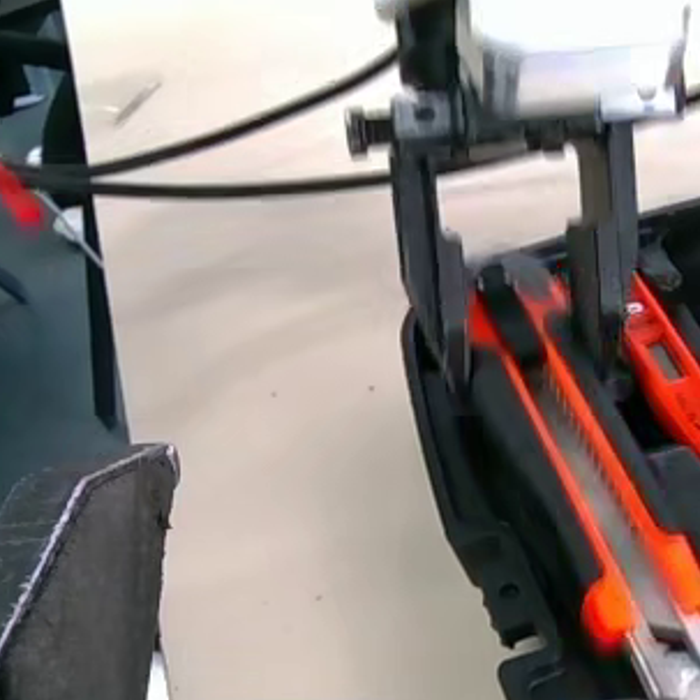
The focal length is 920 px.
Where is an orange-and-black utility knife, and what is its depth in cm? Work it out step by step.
Pixel: (539, 400)
Opposite edges: (545, 512), (643, 464)
Span in the image = √((643 - 545)² + (512 - 464)²) = 109 px
Actual span ≈ 2.8 cm
Depth = focal length · actual span / span in the image = 920 · 2.8 / 109 = 23.6 cm
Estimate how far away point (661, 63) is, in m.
0.18
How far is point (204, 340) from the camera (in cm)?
34.4
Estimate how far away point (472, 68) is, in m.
0.18
